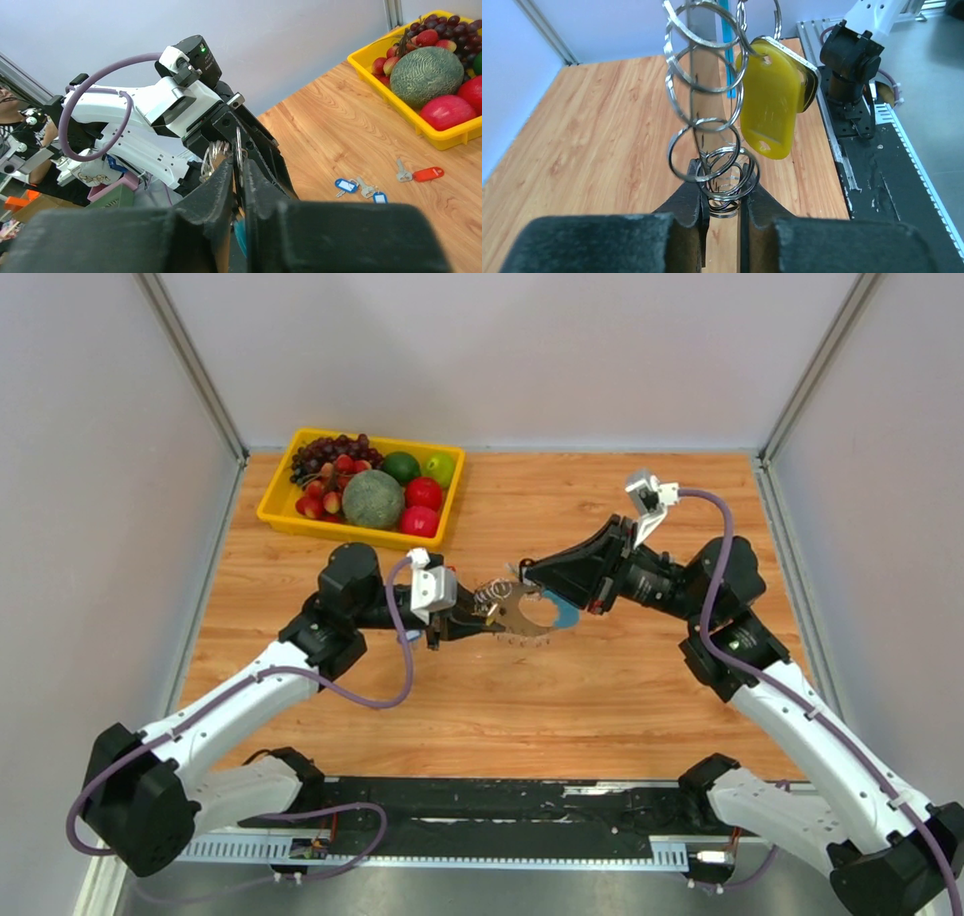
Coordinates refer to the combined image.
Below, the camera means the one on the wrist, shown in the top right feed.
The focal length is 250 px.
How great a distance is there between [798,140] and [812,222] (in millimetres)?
448

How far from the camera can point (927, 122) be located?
441mm

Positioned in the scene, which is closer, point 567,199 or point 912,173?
point 912,173

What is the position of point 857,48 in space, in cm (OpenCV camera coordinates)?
(20.2, -14.1, 37.9)

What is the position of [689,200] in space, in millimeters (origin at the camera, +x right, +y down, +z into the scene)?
(-13, 22, 88)

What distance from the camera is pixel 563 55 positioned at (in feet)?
2.534

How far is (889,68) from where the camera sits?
542 millimetres

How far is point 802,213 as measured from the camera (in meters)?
0.383

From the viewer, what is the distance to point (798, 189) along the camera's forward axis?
1.332 feet

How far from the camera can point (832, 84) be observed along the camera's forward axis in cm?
46.8

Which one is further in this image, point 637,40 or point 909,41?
point 637,40

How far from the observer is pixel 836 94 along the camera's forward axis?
474 mm

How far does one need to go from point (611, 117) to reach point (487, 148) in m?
0.275

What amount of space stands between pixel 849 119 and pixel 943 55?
0.303 m

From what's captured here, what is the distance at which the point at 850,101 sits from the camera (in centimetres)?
47.3

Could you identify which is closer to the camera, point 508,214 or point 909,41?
point 508,214

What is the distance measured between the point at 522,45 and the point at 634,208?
0.579m
